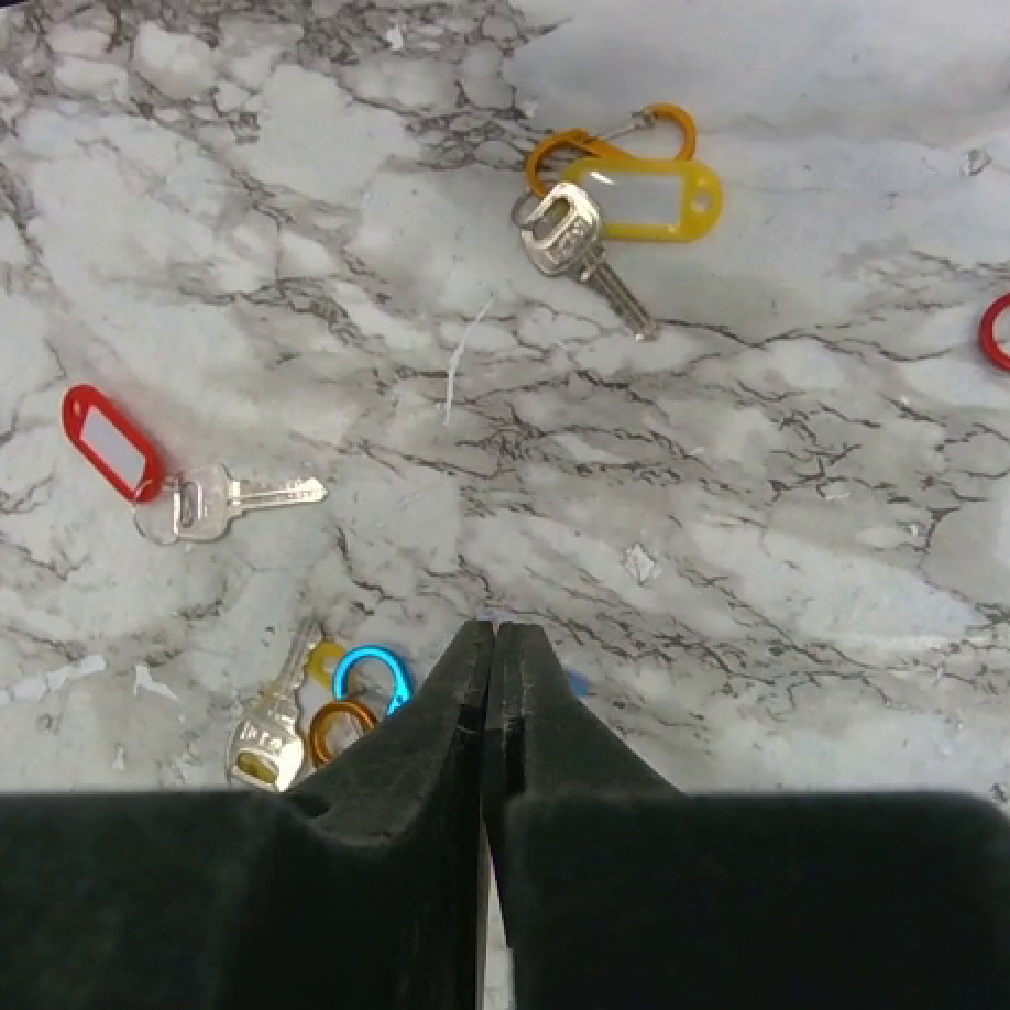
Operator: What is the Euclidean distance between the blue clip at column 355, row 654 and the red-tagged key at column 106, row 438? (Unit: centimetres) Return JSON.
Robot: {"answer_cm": 11.5}
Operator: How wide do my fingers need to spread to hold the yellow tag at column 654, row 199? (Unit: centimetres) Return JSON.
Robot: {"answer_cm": 2.4}
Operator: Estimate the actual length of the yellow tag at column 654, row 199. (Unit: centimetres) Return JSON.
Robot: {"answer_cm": 3.9}
